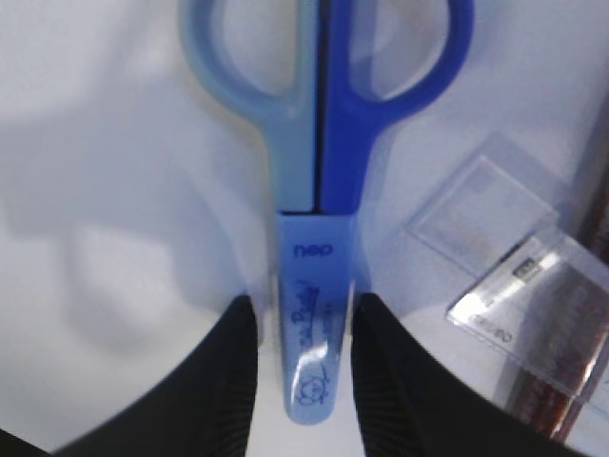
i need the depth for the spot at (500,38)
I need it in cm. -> 9.2 centimetres.
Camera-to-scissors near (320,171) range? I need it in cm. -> 9.7 centimetres.
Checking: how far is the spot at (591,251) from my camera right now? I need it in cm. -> 10.6 centimetres.
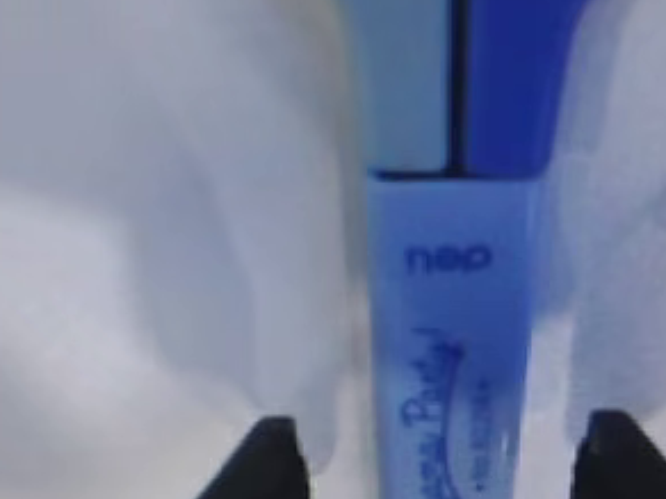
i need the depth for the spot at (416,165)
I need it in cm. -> 10.8 centimetres.
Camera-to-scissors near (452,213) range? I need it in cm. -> 11.0 centimetres.
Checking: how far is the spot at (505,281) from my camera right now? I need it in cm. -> 11.3 centimetres.
